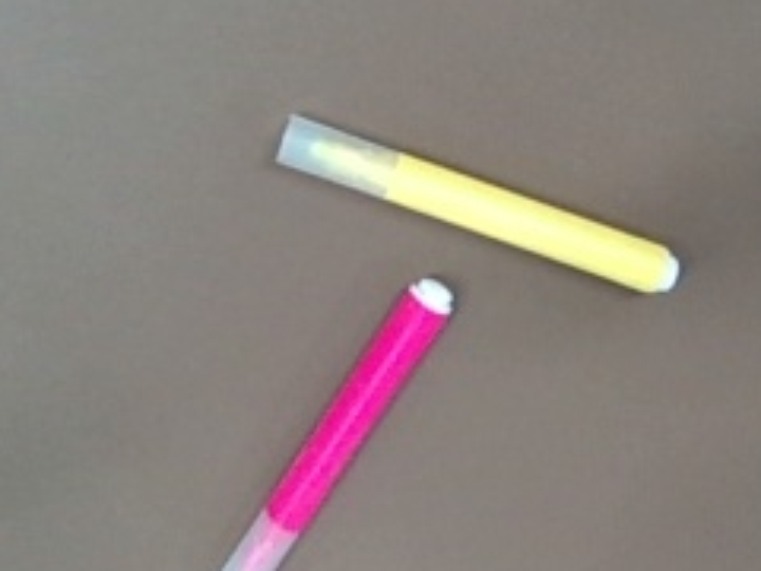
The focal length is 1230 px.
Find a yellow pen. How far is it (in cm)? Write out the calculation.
Location: (315, 147)
Edges: (282, 137), (677, 276)
Apparent size = sqrt((677 - 282)**2 + (276 - 137)**2) = 419 px
Actual size ~ 13.5 cm
Depth = focal length * actual size / apparent size = 1230 * 13.5 / 419 = 39.6 cm
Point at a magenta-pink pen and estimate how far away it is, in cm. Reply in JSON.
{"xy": [420, 312], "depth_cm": 40.0}
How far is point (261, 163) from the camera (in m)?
0.385
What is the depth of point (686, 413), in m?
0.430
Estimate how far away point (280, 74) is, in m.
0.376
